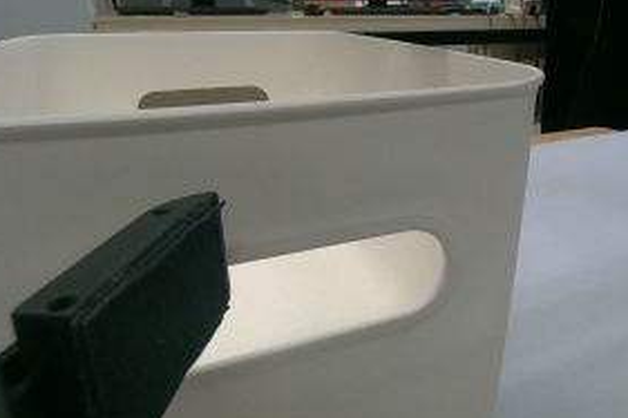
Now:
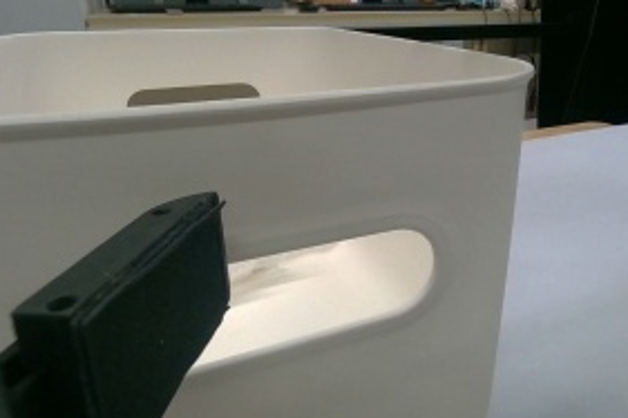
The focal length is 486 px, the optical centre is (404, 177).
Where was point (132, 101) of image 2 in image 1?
[143, 103]
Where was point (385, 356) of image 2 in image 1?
[395, 355]
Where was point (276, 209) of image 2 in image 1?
[292, 208]
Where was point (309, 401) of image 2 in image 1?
[320, 398]
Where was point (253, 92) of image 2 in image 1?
[263, 95]
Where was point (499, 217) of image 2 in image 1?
[507, 220]
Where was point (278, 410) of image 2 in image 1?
[290, 406]
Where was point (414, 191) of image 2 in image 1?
[426, 192]
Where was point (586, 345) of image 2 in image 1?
[591, 348]
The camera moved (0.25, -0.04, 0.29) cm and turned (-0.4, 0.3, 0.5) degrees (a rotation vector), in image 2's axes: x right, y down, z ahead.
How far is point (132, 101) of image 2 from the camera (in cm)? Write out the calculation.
Match in image 1: (143, 103)
Lens distortion: small
With the camera's turn undone = (143, 103) rotated by (0.4, -0.3, -0.5) degrees = (139, 102)
Shift in x = 139 - 132 = 7 px, too small to triangulate
Depth by eye: about 30.8 cm
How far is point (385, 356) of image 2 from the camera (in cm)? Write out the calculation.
Match in image 1: (395, 355)
Lens distortion: small
With the camera's turn undone = (395, 355) rotated by (0.4, -0.3, -0.5) degrees = (394, 351)
Shift in x = 394 - 385 = 9 px, too small to triangulate
Depth by eye: about 13.9 cm
